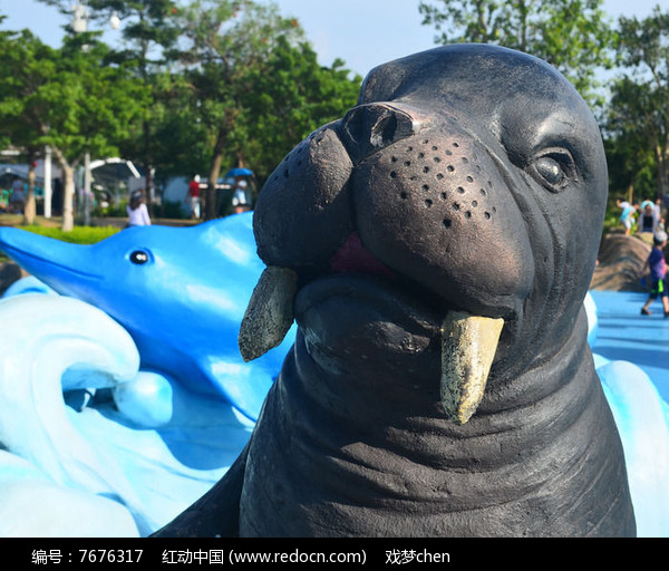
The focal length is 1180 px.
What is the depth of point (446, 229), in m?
2.272
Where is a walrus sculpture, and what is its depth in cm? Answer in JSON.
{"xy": [432, 316], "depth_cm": 234.8}
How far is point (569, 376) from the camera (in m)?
2.659
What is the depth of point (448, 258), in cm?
228.0
